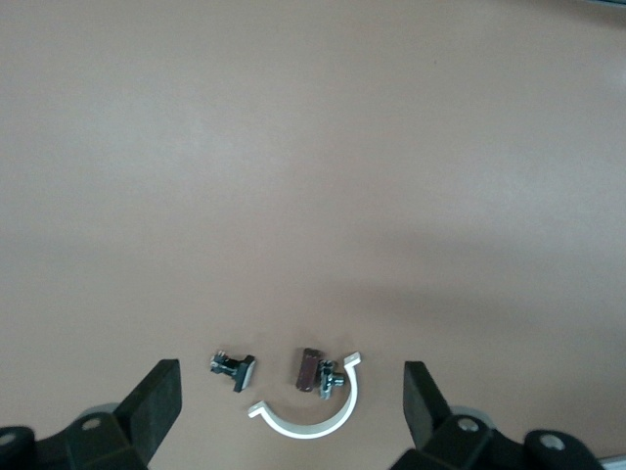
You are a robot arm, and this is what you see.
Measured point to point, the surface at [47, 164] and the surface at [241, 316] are 38 cm apart.
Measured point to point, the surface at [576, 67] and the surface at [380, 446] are 67 cm apart.
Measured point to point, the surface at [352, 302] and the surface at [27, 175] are 54 cm apart.
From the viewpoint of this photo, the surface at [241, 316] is 60 cm away.
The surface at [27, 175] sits 57 cm from the camera.
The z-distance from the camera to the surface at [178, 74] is 56 cm.
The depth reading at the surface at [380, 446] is 63 cm.
